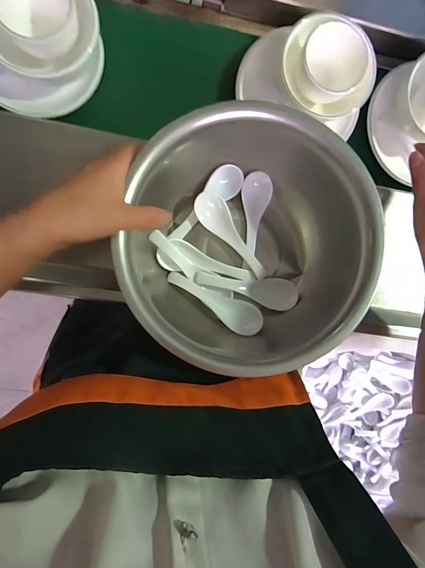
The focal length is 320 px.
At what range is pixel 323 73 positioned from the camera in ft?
1.33

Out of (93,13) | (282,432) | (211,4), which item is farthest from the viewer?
(211,4)

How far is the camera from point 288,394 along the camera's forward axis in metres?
0.27

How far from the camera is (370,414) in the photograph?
2.541 ft

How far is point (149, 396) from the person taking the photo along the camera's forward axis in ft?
0.78

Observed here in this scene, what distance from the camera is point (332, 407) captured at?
782 mm

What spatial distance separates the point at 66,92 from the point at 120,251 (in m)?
0.23

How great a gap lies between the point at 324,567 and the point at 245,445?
7.4 cm

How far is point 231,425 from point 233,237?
0.691 ft

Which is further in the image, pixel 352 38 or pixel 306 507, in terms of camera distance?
pixel 352 38

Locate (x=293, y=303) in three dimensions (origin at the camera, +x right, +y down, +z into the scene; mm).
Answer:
(93, 22, 366)

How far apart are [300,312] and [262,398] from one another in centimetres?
13.5

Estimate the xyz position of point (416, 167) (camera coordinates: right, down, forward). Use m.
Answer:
(0.224, -0.128, 0.349)

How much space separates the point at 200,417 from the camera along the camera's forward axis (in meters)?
0.23

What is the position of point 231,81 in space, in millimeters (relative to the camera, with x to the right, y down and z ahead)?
(24, -256, 403)

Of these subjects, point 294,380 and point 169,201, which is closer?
point 294,380

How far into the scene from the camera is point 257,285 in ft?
1.23

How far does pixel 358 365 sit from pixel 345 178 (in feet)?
1.79

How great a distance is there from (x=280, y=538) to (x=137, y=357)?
200 millimetres

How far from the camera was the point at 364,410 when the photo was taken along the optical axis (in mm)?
746

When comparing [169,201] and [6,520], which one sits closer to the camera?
[6,520]

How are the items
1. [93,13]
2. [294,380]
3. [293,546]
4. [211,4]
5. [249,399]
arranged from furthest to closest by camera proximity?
[211,4] > [93,13] > [294,380] > [249,399] > [293,546]

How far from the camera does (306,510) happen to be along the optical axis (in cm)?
19.4
